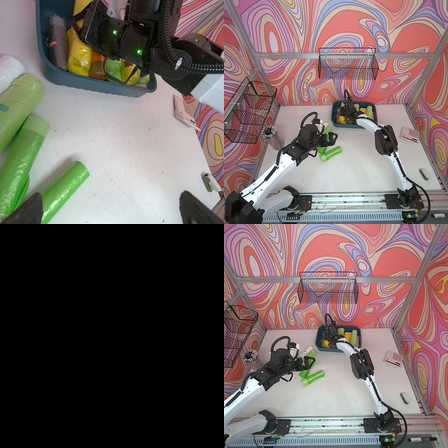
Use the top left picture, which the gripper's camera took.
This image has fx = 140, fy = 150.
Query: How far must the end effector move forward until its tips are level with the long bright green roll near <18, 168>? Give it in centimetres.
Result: 9.9 centimetres
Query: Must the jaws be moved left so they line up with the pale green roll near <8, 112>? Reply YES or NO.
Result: YES
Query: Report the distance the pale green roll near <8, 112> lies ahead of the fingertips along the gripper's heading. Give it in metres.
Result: 0.144 metres
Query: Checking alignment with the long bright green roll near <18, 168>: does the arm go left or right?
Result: Left
